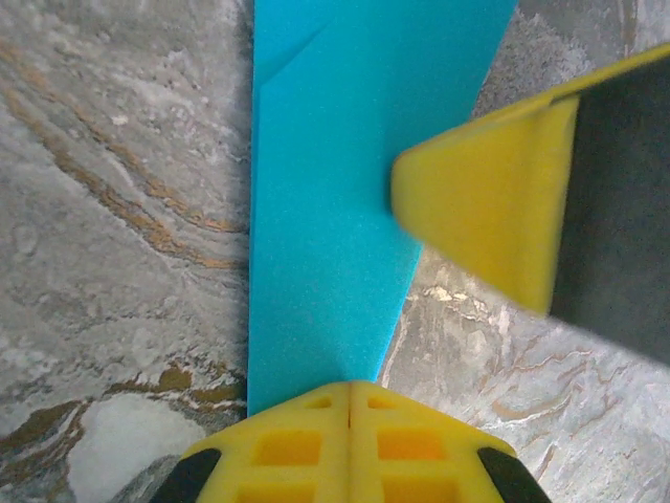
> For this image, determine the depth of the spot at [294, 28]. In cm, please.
7.5 cm.
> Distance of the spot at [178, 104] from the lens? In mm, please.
67 mm.
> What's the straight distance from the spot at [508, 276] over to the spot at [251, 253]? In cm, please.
4.5 cm.
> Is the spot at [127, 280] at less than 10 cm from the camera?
Yes.
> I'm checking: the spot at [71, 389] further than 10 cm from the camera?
No.
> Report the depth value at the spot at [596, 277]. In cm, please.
6.2 cm.
